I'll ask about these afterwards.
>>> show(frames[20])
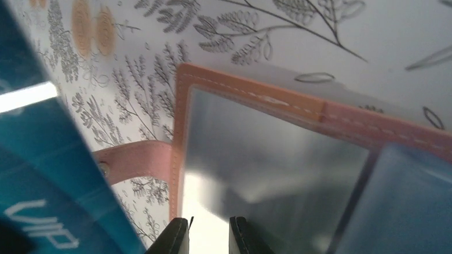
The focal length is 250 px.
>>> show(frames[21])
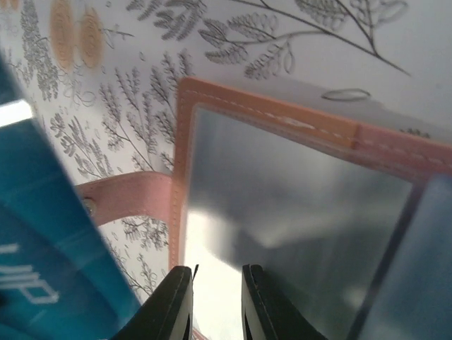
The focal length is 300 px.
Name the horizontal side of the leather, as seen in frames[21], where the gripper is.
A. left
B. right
B. right

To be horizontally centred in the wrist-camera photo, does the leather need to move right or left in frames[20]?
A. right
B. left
A. right

